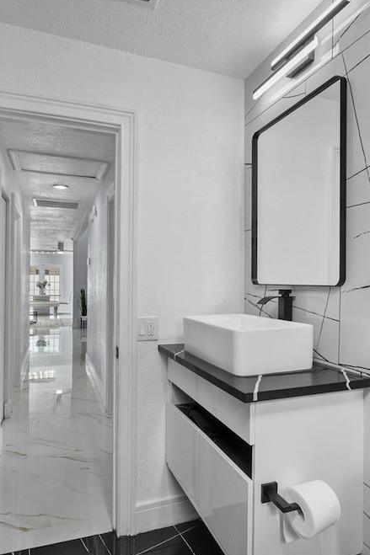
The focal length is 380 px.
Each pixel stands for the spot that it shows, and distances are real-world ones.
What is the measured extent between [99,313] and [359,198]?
3.63 m

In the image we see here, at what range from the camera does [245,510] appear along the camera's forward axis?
3.99 ft

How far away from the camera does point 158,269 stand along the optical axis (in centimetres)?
192

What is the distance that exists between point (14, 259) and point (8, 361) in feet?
3.33

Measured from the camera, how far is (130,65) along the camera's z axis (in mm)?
1856

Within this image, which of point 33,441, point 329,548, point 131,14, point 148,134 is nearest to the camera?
point 329,548

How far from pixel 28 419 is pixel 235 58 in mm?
3164

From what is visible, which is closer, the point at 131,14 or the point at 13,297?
the point at 131,14

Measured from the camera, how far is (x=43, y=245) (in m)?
11.3

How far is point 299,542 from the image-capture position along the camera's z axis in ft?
4.14

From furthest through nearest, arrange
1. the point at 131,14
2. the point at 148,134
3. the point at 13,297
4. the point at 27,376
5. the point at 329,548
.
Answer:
the point at 27,376 > the point at 13,297 > the point at 148,134 > the point at 131,14 > the point at 329,548

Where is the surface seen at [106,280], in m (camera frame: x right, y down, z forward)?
(-0.79, 0.02, 3.82)

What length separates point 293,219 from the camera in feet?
5.64

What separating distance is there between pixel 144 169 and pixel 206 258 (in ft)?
1.83

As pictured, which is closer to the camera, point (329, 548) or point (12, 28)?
point (329, 548)

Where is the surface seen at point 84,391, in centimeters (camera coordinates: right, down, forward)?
(-112, 126, 426)

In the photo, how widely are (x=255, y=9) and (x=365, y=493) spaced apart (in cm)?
189

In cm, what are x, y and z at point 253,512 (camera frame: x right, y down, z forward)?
(21, 72, 120)

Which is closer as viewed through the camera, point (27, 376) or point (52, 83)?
point (52, 83)

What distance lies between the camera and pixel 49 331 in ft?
31.3

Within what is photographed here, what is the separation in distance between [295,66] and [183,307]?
1.19 metres

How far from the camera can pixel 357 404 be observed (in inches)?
53.0

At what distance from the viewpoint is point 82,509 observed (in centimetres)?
207
